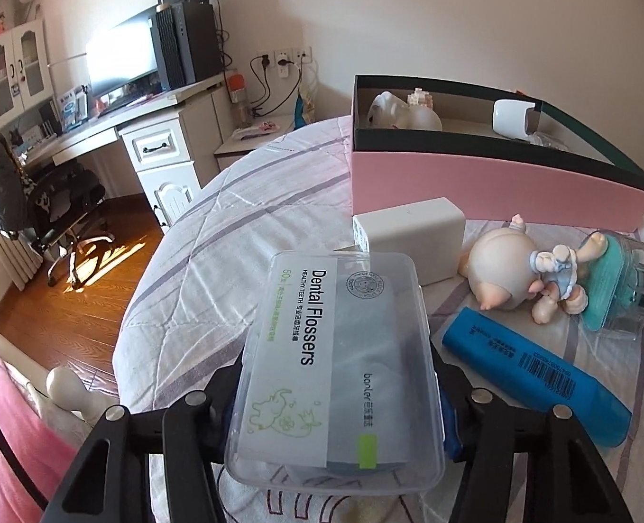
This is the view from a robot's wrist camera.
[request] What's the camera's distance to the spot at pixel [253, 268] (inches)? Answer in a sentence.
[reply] The distance from the camera to the spot at pixel [253, 268] is 6.2 in.
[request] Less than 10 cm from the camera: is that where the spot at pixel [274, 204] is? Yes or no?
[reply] no
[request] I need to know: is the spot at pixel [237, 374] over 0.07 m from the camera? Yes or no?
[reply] yes
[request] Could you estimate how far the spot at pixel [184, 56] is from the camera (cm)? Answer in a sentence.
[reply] The spot at pixel [184, 56] is at a depth of 83.1 cm.
